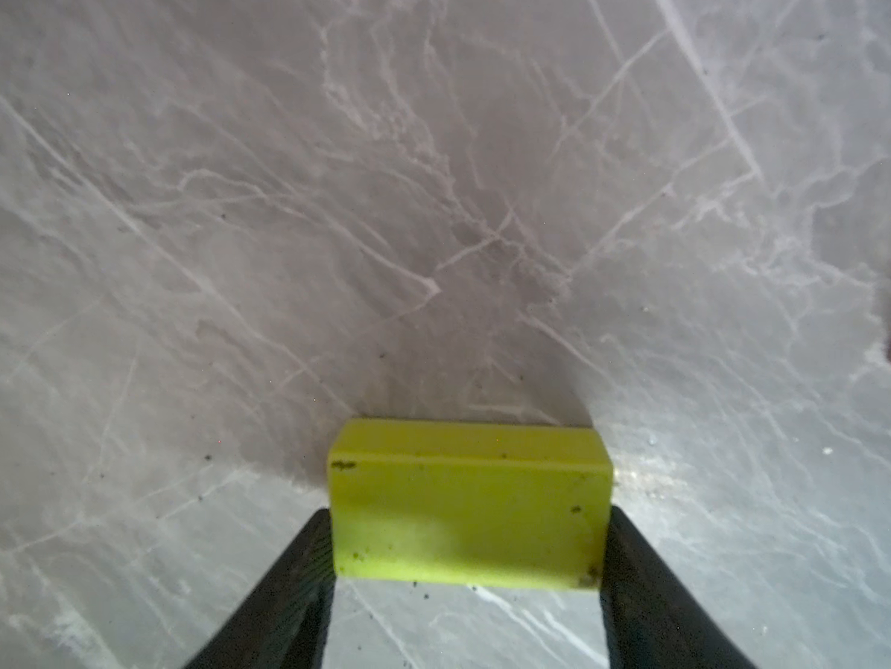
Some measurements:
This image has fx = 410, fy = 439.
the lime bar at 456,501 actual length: 2.3 inches
